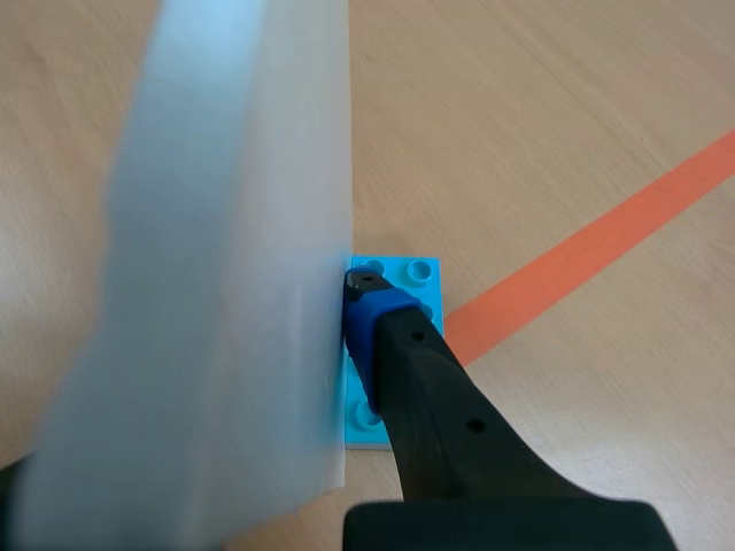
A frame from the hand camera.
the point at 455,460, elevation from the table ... 107 mm.
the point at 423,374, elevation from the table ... 94 mm.
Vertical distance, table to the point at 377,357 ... 71 mm.
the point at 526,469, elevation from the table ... 109 mm.
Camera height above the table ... 173 mm.
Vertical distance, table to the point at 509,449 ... 107 mm.
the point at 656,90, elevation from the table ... 0 mm.
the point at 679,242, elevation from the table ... 0 mm.
